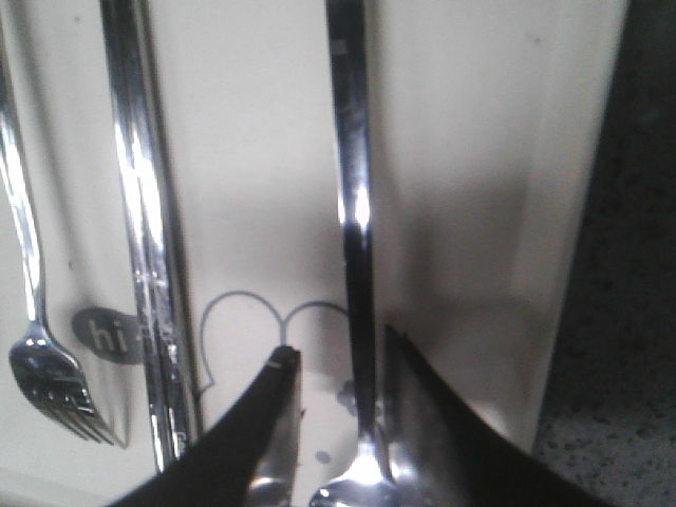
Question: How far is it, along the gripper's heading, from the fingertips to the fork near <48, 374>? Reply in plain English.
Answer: Along the gripper's pointing direction, the fork near <48, 374> lies ahead of the fingertips by 27 mm.

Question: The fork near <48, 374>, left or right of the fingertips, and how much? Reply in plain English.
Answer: With respect to the gripper tips, the lateral displacement of the fork near <48, 374> is 84 mm left.

